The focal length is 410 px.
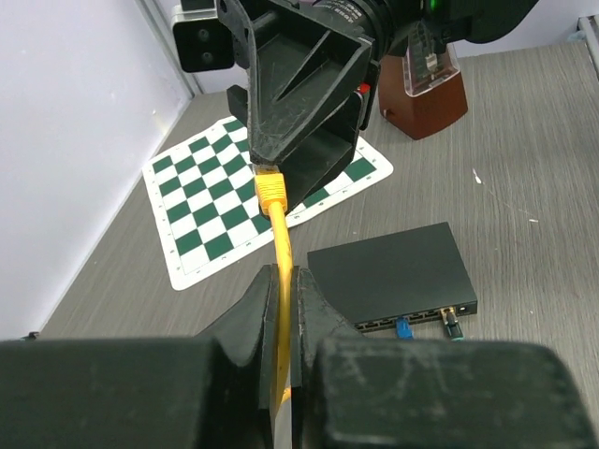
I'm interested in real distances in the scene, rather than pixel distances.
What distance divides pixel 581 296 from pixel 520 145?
0.218 metres

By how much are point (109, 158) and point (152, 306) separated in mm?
307

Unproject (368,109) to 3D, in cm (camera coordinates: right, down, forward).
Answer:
(4.2, -7.1, 25.1)

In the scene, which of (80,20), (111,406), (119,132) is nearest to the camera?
(111,406)

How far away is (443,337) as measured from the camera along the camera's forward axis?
1.266ft

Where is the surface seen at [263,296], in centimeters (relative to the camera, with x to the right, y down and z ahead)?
(-1.0, 1.9, 10.9)

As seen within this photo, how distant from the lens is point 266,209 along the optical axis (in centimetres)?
18.6

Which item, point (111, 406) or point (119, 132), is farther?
point (119, 132)

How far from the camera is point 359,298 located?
41.1 cm

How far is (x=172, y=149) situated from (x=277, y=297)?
27.72 inches

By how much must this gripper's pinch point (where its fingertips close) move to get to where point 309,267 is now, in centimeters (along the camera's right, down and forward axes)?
(1.7, 3.0, 30.6)

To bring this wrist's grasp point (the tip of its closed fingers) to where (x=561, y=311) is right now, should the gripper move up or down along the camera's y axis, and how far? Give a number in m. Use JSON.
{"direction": "down", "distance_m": 0.061}

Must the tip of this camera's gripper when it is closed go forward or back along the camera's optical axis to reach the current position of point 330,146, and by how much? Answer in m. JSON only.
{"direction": "forward", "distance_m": 0.103}

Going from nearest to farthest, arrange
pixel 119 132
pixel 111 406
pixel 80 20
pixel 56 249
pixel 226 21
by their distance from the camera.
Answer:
1. pixel 111 406
2. pixel 226 21
3. pixel 56 249
4. pixel 80 20
5. pixel 119 132

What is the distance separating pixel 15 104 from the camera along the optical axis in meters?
0.536

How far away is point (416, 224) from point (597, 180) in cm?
19.9

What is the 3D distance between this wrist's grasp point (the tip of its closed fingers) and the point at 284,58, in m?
0.126

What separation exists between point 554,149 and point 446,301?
0.855 feet

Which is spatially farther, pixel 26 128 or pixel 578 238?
pixel 26 128

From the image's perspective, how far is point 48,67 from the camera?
0.580m

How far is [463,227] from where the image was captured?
0.459m

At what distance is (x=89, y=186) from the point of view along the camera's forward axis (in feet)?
2.117

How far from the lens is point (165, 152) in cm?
75.0

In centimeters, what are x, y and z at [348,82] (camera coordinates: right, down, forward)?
(2.4, -7.0, 20.1)

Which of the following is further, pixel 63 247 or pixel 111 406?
pixel 63 247

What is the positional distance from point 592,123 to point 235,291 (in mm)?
488

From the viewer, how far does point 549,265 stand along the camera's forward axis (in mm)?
401
